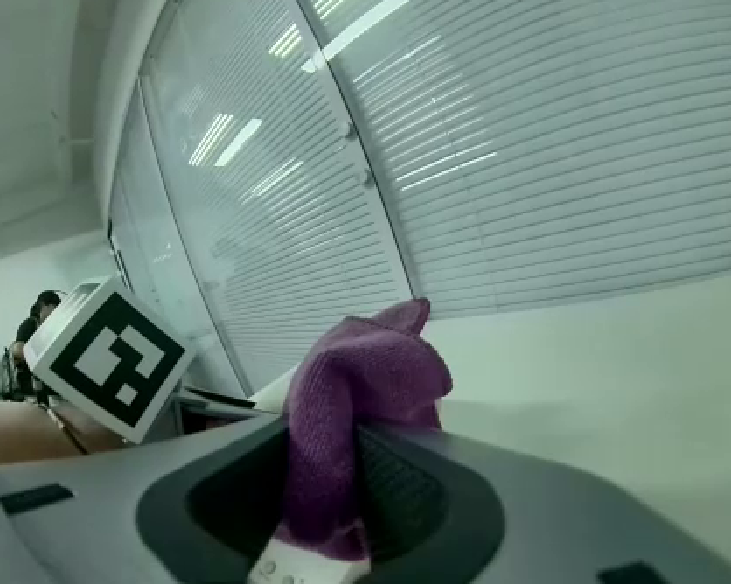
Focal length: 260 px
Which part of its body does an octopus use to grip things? An octopus grips things with the suckers on its arms.
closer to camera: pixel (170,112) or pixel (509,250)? Pixel (509,250) is nearer the lens.
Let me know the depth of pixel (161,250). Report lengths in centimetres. Roughly 139.5 centimeters from the viewpoint.
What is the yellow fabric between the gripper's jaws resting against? The fabric between the jaws is purple, not yellow.
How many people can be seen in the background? One person can be seen.
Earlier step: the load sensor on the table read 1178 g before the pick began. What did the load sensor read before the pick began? 1178 g
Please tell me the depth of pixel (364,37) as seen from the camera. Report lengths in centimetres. That's 42.0 centimeters.
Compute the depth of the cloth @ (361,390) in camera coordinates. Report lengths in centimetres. About 9.7 centimeters.
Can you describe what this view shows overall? The gripper is holding a bunched-up piece of fabric in an indoor room. Behind it are large glass panels with closed blinds and a pale wall, with ceiling lights reflected in the glass. Off to the left there is a box with a printed marker, and a person is partly visible in the background.
